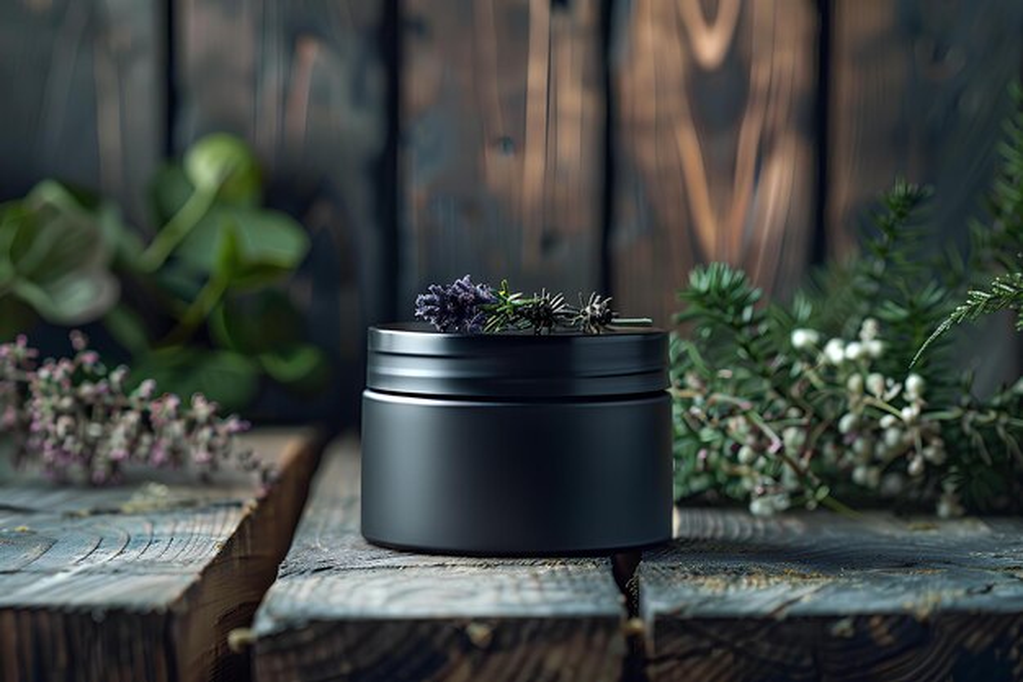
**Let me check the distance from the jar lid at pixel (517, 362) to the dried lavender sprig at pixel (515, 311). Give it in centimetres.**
3.2

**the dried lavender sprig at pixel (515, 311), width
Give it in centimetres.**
1.2

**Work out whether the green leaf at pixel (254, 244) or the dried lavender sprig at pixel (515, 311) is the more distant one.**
green leaf

